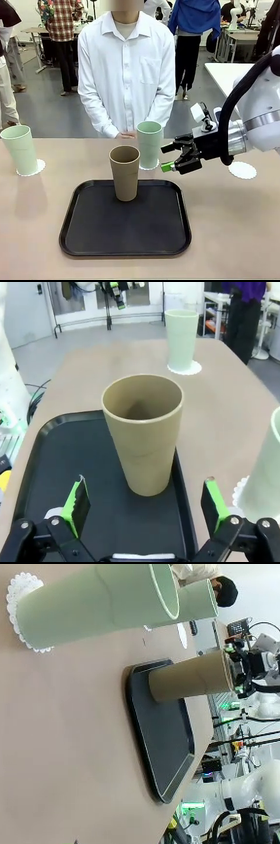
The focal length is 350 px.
Which is at less depth: the spot at (200, 723) or the spot at (20, 707)?
Between the spot at (200, 723) and the spot at (20, 707), the one more in the foreground is the spot at (20, 707).
distance camera the spot at (23, 828)
From the lens, the spot at (23, 828) is about 0.296 m away.
How far away does the spot at (263, 588) sit from the point where this was shot?
Seen from the camera, the spot at (263, 588) lies at a depth of 3.278 m.
Next, the distance between the spot at (20, 707) and the spot at (254, 598).
The spot at (20, 707) and the spot at (254, 598) are 3.405 m apart.
